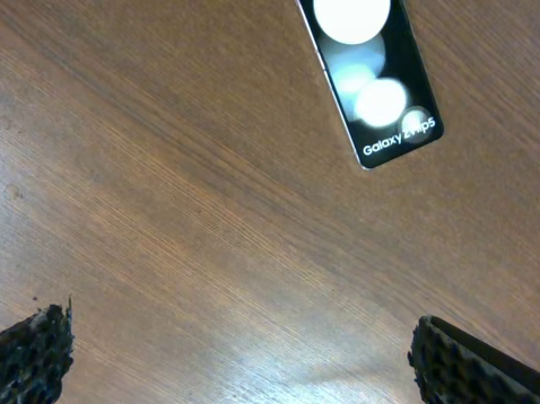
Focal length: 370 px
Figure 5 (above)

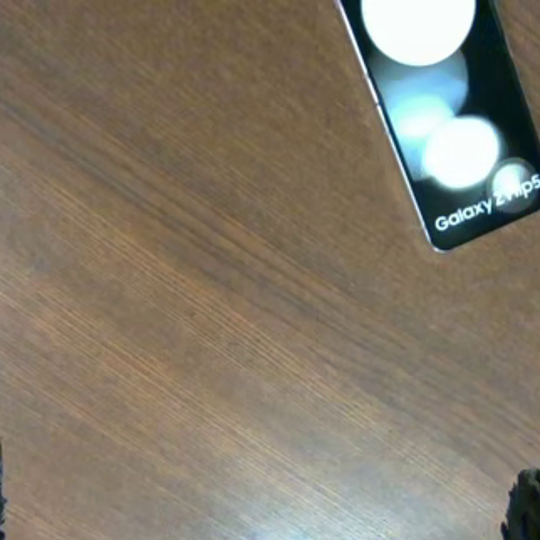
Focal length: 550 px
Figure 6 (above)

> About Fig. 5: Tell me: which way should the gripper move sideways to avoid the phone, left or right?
Left.
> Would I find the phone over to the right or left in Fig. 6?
Right.
